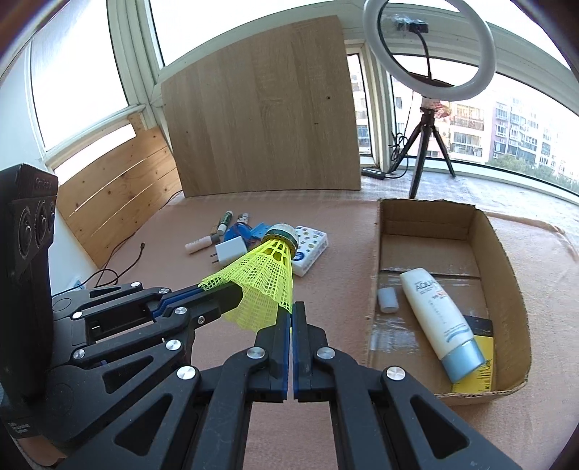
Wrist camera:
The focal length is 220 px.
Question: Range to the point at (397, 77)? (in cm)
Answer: 30 centimetres

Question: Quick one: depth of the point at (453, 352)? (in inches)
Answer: 6 inches

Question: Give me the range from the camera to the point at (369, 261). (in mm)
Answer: 303 millimetres

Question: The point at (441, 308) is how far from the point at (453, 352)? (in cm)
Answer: 5 centimetres

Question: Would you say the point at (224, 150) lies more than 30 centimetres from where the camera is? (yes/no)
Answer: yes

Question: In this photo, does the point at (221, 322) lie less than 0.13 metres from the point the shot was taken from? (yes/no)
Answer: no

